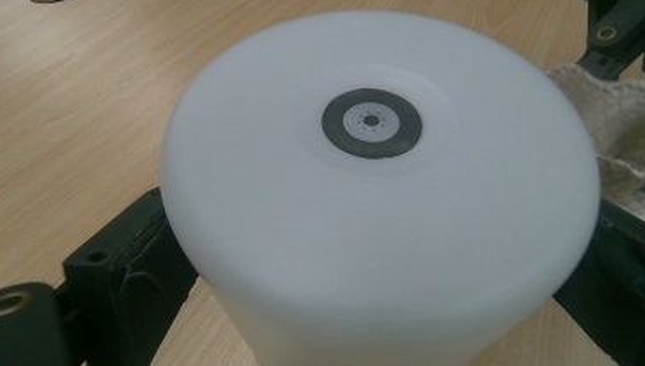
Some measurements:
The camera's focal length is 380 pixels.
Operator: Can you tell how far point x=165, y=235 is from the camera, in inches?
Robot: 2.9 inches
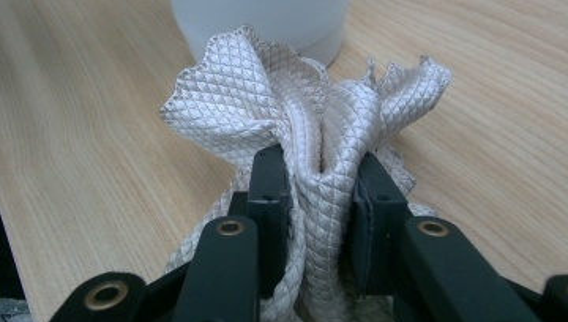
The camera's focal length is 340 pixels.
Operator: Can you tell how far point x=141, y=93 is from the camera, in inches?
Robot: 6.9 inches
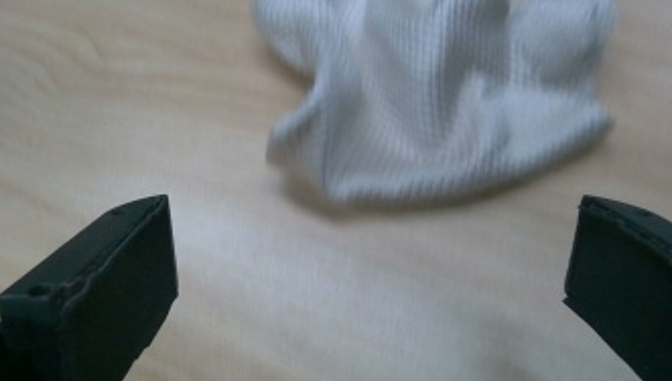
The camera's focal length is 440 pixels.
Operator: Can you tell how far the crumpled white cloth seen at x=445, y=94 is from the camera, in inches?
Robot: 6.3 inches
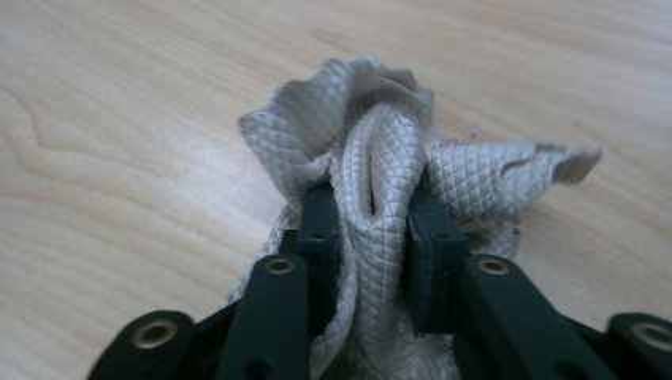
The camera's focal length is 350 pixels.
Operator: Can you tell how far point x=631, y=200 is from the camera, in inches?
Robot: 4.5 inches
